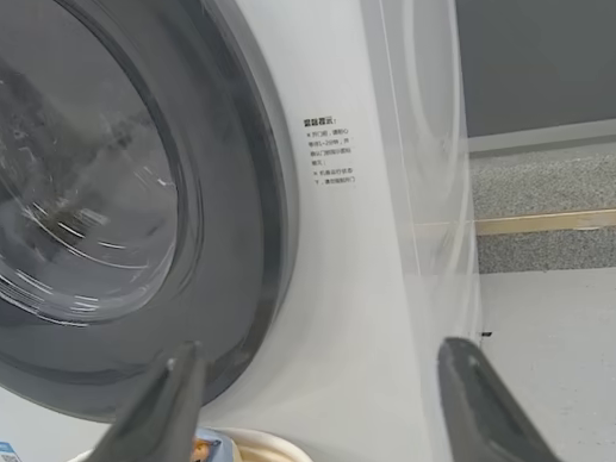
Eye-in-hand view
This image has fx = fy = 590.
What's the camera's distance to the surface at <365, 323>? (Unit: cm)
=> 46.7 cm
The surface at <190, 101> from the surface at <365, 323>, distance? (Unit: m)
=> 0.214 m
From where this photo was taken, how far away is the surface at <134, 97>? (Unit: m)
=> 0.434 m
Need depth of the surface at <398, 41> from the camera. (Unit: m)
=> 0.449 m
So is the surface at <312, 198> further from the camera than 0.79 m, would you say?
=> nope
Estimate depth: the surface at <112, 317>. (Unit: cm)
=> 53.9 cm
